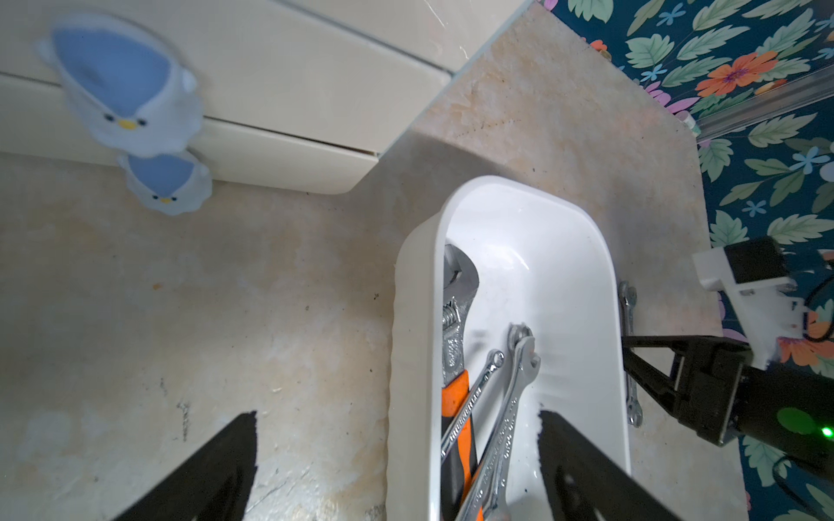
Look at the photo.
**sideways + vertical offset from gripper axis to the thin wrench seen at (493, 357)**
right: 0.062 meters and down: 0.062 meters

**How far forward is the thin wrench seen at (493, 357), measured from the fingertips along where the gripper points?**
0.093 meters

